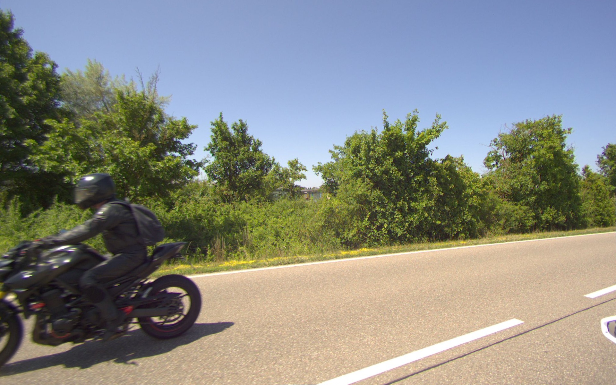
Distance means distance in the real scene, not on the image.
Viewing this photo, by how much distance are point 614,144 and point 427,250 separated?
94.3ft

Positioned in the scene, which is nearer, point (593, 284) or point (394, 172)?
point (593, 284)

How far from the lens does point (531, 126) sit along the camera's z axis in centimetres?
1662

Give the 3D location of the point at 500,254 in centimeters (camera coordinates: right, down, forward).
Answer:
(492, 150, 818)

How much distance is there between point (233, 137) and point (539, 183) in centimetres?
1659

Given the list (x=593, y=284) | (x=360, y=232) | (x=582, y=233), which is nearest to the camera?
(x=593, y=284)

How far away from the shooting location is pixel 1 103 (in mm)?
10256

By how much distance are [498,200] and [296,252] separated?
1733cm

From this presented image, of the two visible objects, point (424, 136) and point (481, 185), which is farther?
point (481, 185)

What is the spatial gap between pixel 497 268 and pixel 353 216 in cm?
532

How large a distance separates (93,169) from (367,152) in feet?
28.6

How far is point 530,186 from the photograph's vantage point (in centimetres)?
1743

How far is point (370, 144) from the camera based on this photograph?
1186 cm

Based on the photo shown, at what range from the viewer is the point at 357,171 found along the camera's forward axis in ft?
41.5

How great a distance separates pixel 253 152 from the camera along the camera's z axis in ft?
54.0

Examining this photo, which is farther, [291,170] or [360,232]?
[291,170]

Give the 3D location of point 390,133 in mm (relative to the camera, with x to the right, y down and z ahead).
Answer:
(3027, -2216, 11844)

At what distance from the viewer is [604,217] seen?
68.4 ft

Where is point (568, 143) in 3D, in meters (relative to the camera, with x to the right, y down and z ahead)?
(14.86, -2.84, 18.15)

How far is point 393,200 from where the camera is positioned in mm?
11900

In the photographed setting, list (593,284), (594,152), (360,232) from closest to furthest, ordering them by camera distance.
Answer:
(593,284)
(360,232)
(594,152)

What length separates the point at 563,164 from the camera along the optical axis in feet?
60.2

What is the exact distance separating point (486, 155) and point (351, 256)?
16.7 m
